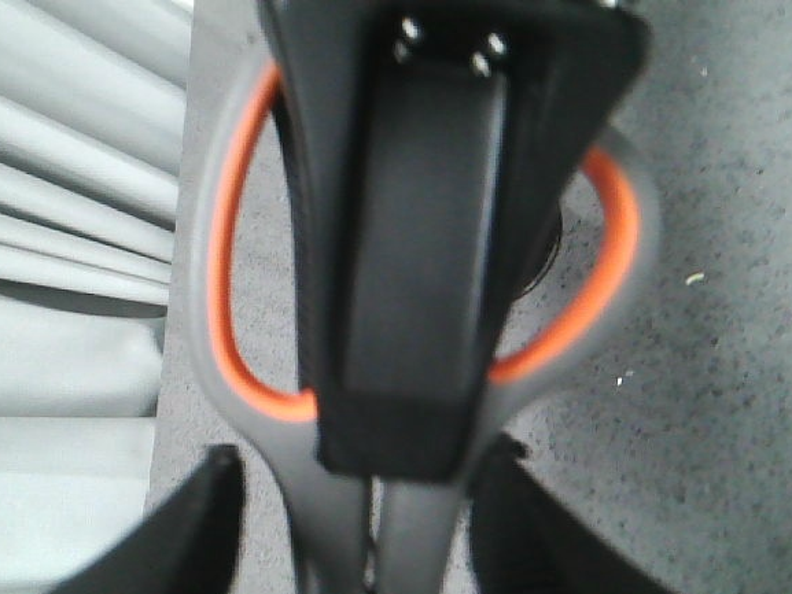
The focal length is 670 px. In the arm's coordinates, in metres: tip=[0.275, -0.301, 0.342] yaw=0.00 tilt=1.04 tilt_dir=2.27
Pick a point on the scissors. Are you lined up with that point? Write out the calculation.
Scissors: pixel (368, 586)
Spot straight below the gripper: (356, 494)
Error right in the picture ≈ -0.007 m
Error up in the picture ≈ -0.015 m
Picture right, in the arm's axes = (cos(yaw), sin(yaw)) = (cos(0.00), sin(0.00)) = (1.000, 0.000)
Picture up, in the arm's axes = (-sin(yaw), cos(yaw)) = (0.000, 1.000)
Move = error right · picture right + error up · picture up = -0.007 · (1.000, 0.000) + (-0.015) · (0.000, 1.000) = (-0.007, -0.015) m
Target = tip + move = (0.275, -0.301) + (-0.007, -0.015) = (0.268, -0.316) m
Length of the move = √((-0.007)² + (-0.015)²) = 0.017 m
Lined up (within 0.02 m)? 0.017 < 0.02, so yes
